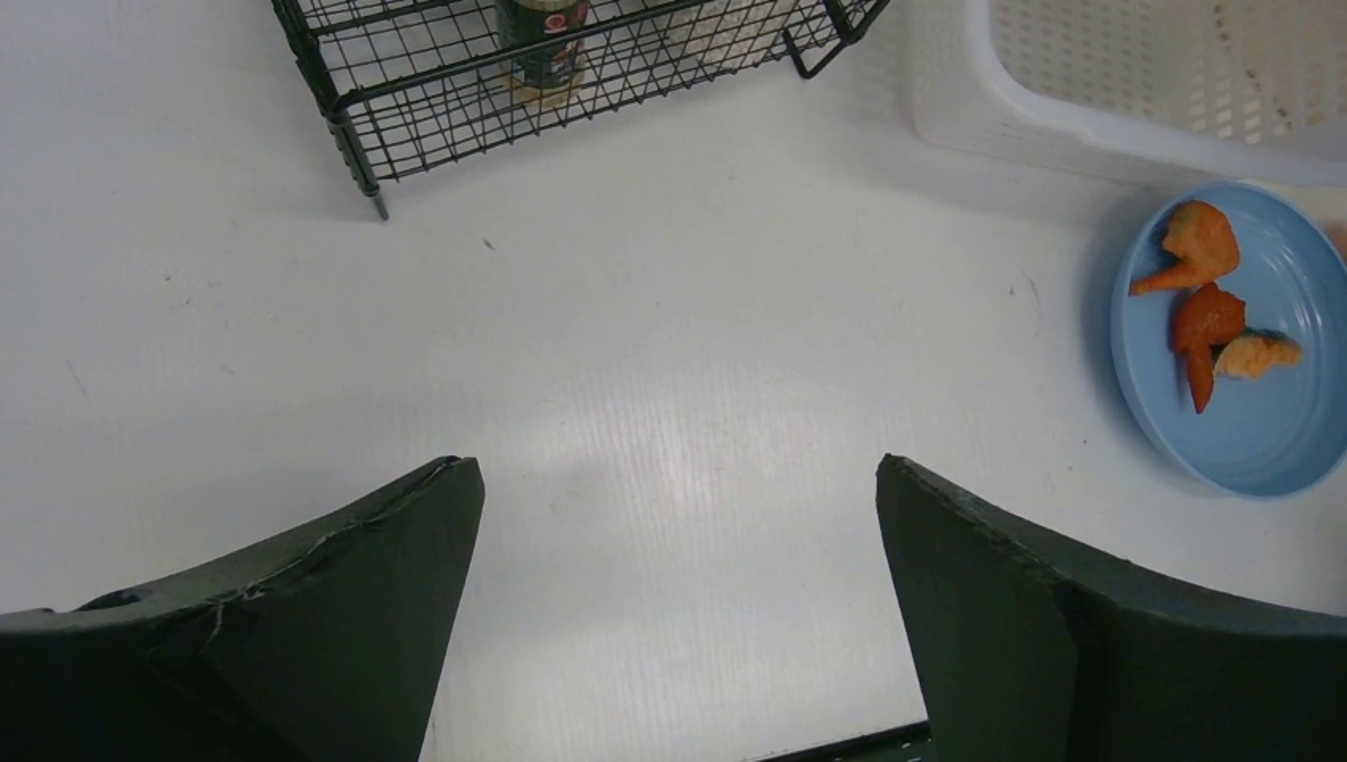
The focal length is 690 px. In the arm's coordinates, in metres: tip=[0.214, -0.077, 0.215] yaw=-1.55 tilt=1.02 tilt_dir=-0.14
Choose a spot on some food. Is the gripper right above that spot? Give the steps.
Food: at (1200, 238)
Spot straight below the gripper: (579, 474)
Offset right in the picture ≈ 0.372 m
Offset up in the picture ≈ 0.144 m
Picture right, in the arm's axes = (cos(yaw), sin(yaw)) = (cos(-1.55), sin(-1.55)) = (0.021, -1.000)
Picture up, in the arm's axes = (-sin(yaw), cos(yaw)) = (1.000, 0.021)
Move = offset right × picture right + offset up × picture up = 0.372 × (0.021, -1.000) + 0.144 × (1.000, 0.021) = (0.152, -0.369) m
New position = tip + move = (0.214, -0.077) + (0.152, -0.369) = (0.366, -0.446) m
Length of the move = √(0.152² + (-0.369)²) = 0.399 m
Lined up (within 0.02 m)? 0.399 ≥ 0.02, so no
